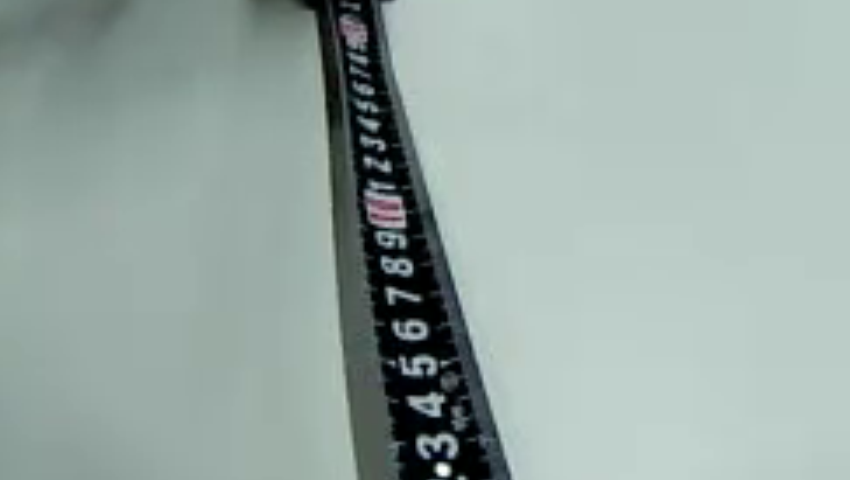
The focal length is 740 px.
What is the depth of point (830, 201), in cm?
21.2
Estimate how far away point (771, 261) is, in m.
0.194
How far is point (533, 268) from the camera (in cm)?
19.3
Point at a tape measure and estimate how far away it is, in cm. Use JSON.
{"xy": [425, 436], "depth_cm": 14.1}
